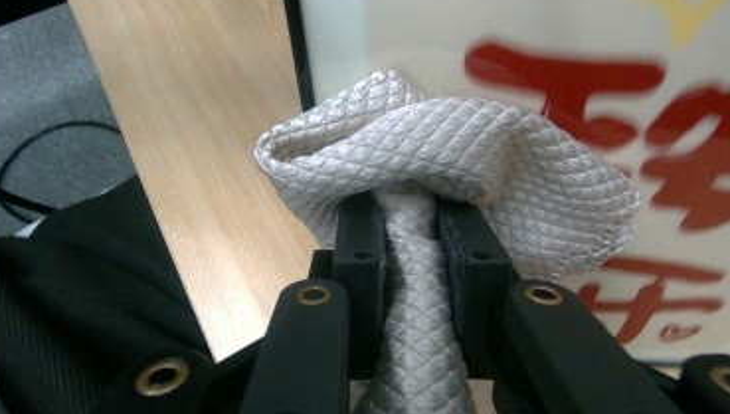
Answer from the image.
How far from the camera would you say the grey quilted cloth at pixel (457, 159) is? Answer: 0.09 metres
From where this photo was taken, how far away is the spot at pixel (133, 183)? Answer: 0.29 metres
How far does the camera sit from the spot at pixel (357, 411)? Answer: 0.07 metres
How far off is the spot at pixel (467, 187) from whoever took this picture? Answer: 0.09 metres
